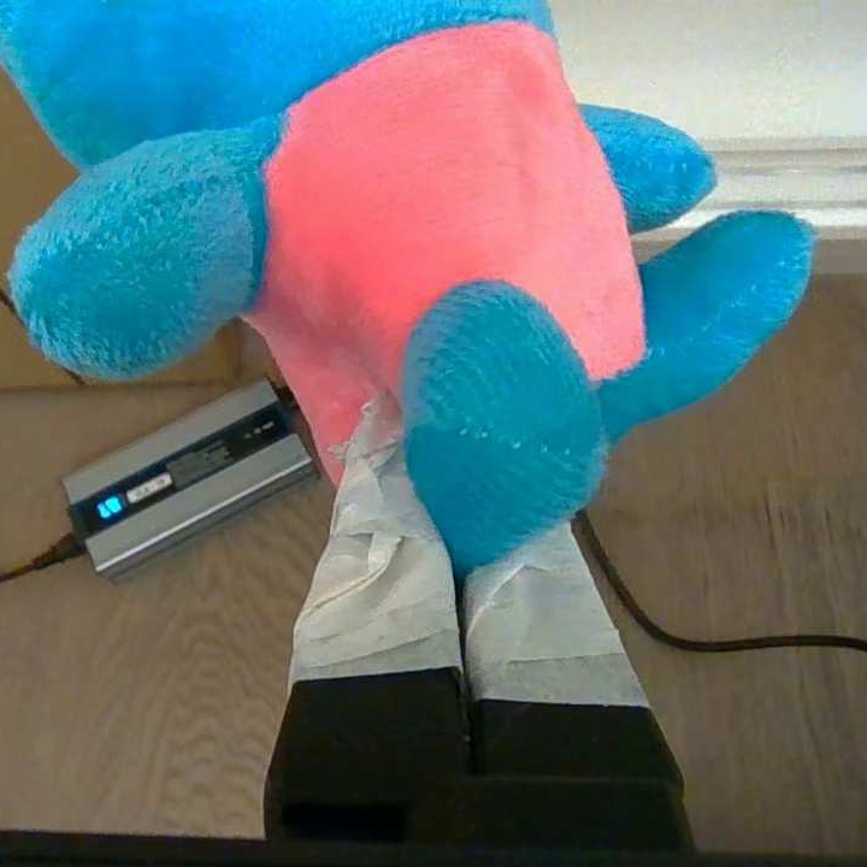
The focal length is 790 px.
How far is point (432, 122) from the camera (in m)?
0.13
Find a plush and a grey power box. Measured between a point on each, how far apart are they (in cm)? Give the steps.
Plush: pixel (355, 184), depth ≈ 12.7 cm
Grey power box: pixel (228, 455), depth ≈ 70.5 cm
Gap across the image ≈ 12.9 cm
Depth gap = 70.5 − 12.7 = 57.8 cm
Straight-line distance = √(gap across the image² + depth gap²) = √(12.9² + 57.8²) = 59.2 cm
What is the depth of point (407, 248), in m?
0.12
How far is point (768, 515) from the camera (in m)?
0.70
